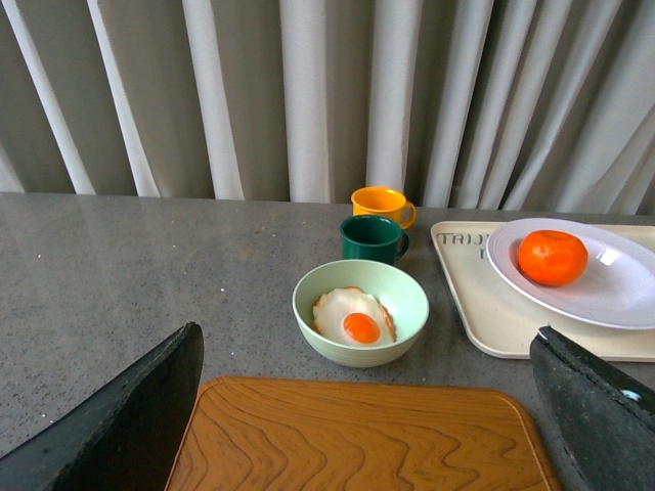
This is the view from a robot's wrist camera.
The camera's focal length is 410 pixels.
Operator: How far must I push the gripper forward so the fingertips line up with the wooden board at 358,441? I need it in mm. Roughly is fine. Answer in JSON.
Robot: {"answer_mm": 124}
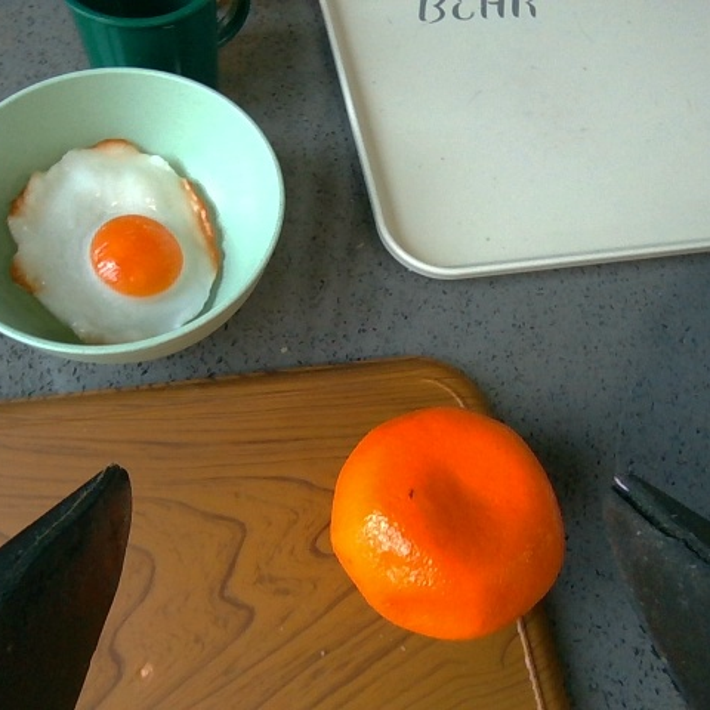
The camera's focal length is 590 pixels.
Operator: How far must I push the gripper forward so the fingertips line up with the pale green bowl at 235,163? I need it in mm. Roughly is fine. Answer in JSON.
Robot: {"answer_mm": 187}
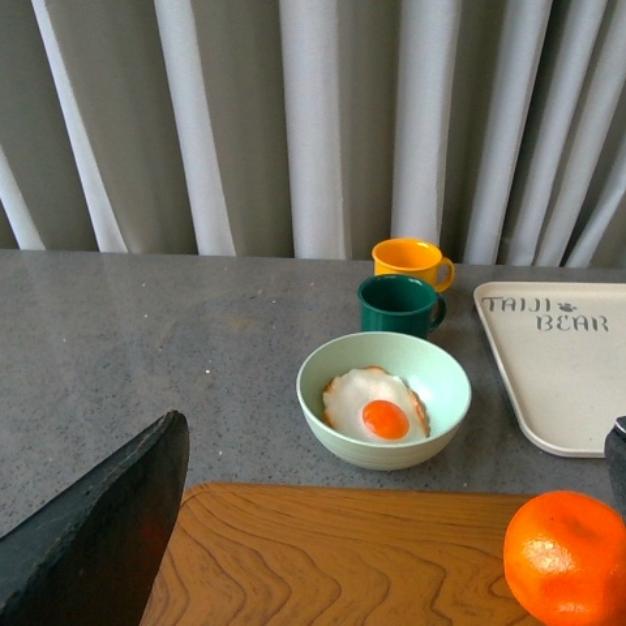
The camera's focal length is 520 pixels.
Operator: How far must I push the gripper forward so the fingertips line up with the orange at 577,561? I need it in mm. Roughly is fine. Answer in JSON.
Robot: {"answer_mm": 86}
